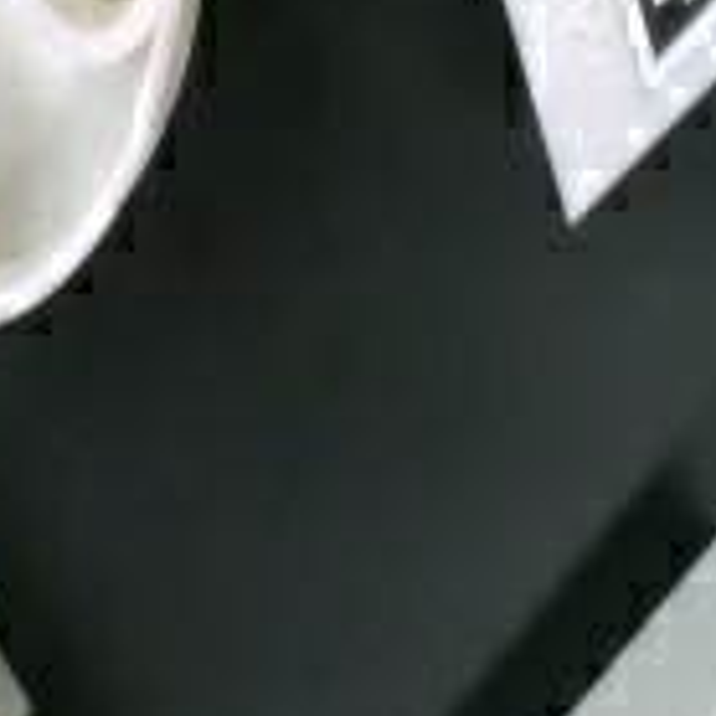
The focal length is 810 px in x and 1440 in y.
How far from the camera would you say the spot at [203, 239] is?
7.4 inches

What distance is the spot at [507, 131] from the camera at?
7.4 inches

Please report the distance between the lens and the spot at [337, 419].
7.8 inches

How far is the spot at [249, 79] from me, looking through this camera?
7.2 inches

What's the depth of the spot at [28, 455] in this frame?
7.7 inches

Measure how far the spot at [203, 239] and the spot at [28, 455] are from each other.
2.1 inches

